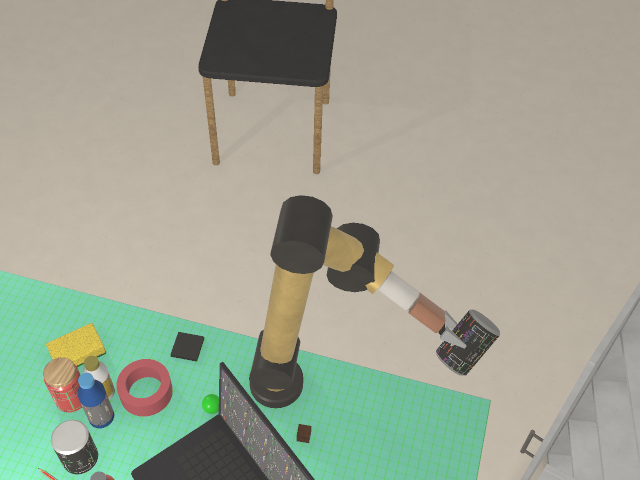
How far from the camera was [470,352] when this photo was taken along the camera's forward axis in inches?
60.88

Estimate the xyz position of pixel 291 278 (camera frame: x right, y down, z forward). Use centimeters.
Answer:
(-5.0, 6.7, 144.4)

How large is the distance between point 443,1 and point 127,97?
1.49 m

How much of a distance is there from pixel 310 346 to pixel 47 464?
107.5cm

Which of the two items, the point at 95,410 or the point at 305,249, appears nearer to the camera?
the point at 305,249

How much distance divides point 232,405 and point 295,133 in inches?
67.61

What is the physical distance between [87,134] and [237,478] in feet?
6.20

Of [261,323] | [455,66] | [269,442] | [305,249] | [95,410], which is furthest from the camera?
[455,66]

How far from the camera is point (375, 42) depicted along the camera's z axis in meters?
3.57

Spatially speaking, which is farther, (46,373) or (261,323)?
(261,323)

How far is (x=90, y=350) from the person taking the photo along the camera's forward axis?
72.56 inches

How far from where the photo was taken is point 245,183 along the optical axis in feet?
10.03

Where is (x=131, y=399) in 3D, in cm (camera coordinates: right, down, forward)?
(-40.2, 34.0, 175.9)

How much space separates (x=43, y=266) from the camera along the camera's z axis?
2805mm

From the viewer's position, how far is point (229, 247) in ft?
9.43

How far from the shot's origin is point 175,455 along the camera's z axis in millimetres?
1723

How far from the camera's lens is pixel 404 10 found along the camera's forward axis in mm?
3707
